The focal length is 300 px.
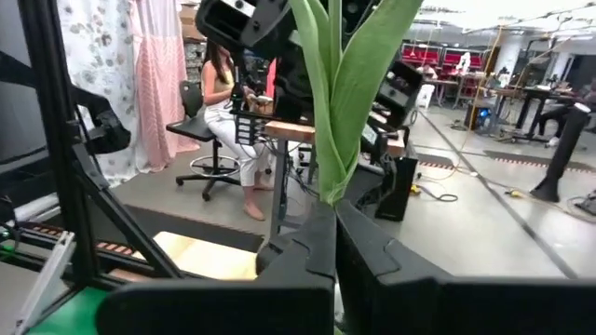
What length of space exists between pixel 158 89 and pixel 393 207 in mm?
2400

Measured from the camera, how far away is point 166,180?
2.82 meters

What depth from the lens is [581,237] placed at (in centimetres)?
244.4

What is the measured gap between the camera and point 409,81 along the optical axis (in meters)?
0.26

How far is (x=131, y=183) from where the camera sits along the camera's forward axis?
8.922 feet

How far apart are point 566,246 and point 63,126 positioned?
10.302 feet

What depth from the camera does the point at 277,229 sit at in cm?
188.7

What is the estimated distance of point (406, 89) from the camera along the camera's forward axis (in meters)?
0.26

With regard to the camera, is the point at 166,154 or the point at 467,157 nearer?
the point at 166,154

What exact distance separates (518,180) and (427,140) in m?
1.42

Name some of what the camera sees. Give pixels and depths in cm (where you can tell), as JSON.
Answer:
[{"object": "person", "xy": [224, 103]}, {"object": "green flower stem", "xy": [326, 103], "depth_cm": 11.0}]

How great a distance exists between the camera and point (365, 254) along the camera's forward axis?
0.224ft

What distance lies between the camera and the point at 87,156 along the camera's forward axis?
1.491ft

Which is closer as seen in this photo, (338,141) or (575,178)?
(338,141)

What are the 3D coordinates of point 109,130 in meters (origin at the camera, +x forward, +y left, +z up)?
(0.663, 0.413, 0.077)

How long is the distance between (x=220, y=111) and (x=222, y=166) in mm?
775

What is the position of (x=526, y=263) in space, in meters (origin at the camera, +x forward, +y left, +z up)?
(2.070, -1.591, -0.681)
